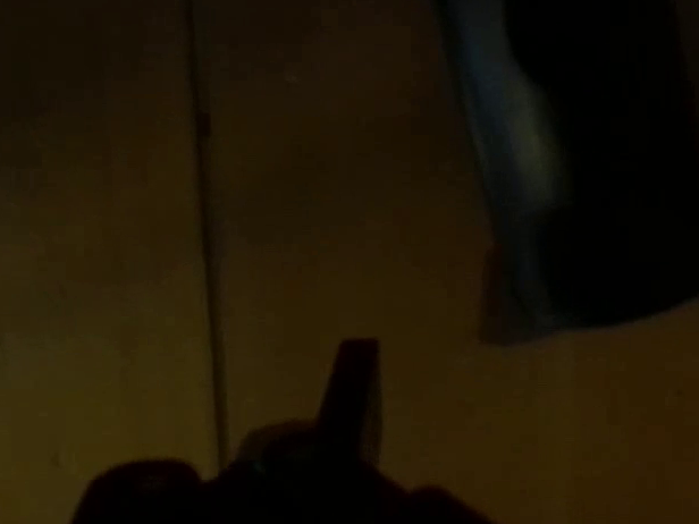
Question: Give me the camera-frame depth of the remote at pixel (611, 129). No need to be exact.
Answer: ~6 in

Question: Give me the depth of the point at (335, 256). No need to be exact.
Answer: ~7 in

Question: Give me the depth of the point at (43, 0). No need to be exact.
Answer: ~6 in

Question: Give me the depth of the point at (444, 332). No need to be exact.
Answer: ~7 in

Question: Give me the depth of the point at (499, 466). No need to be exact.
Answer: ~7 in

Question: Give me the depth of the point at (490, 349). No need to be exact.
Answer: ~7 in

